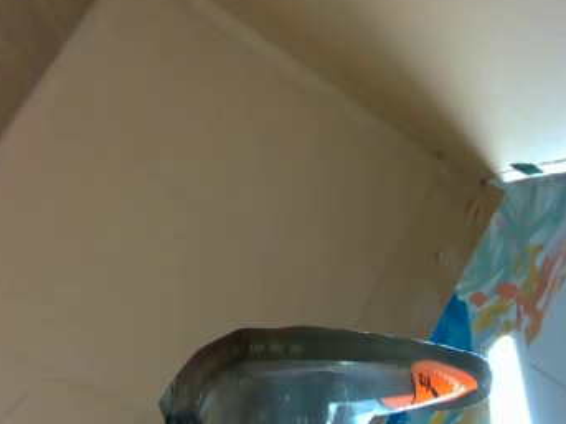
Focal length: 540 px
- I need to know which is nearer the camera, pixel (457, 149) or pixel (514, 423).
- pixel (457, 149)
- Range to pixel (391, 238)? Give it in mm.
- roughly 939 mm
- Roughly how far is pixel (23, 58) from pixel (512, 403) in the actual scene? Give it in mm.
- roughly 2148 mm
